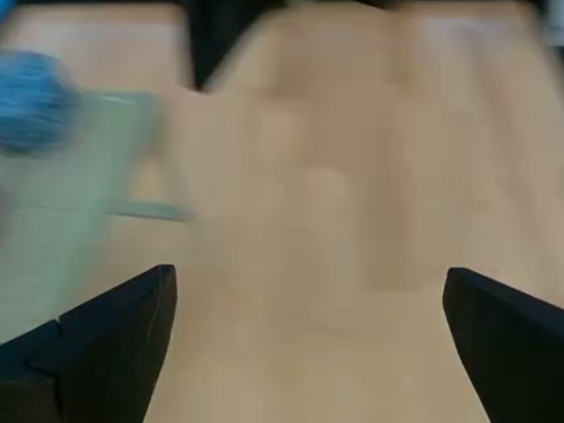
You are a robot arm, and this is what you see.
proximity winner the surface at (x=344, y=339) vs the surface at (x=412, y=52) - The surface at (x=344, y=339).
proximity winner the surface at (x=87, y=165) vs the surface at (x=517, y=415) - The surface at (x=517, y=415).
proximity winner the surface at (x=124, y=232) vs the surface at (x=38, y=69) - The surface at (x=38, y=69).
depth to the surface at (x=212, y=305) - 365 millimetres.
